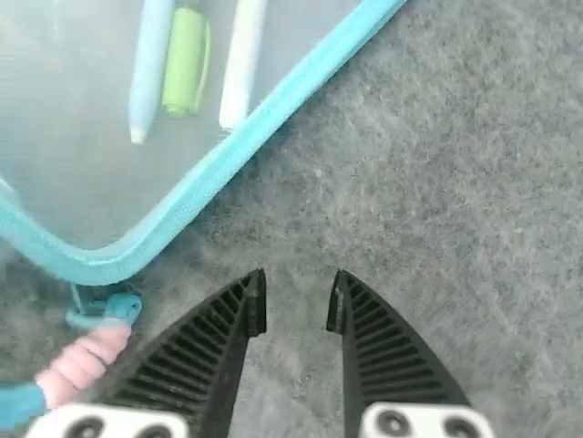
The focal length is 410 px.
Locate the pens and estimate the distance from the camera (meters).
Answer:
[188, 60], 0.175 meters

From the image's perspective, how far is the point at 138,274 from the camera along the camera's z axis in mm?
167

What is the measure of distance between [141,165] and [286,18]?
9.2 cm

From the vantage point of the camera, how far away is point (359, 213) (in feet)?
0.607

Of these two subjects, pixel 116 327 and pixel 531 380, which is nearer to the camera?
pixel 116 327

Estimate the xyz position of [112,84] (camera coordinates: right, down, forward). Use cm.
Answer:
(-7.7, -5.6, 17.0)

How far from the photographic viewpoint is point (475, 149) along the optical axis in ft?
0.676

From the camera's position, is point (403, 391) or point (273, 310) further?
point (273, 310)

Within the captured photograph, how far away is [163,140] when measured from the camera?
0.172 m

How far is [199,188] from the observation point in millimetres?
158

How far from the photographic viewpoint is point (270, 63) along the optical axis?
18.3 centimetres

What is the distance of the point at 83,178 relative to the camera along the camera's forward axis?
0.165 m

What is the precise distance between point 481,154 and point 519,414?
12.6 centimetres

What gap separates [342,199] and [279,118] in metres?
0.045

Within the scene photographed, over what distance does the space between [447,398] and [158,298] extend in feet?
0.398

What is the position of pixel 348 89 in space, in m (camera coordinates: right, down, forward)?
(0.023, -0.061, 0.193)

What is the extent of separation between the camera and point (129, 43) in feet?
0.564

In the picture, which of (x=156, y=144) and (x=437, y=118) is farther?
(x=437, y=118)
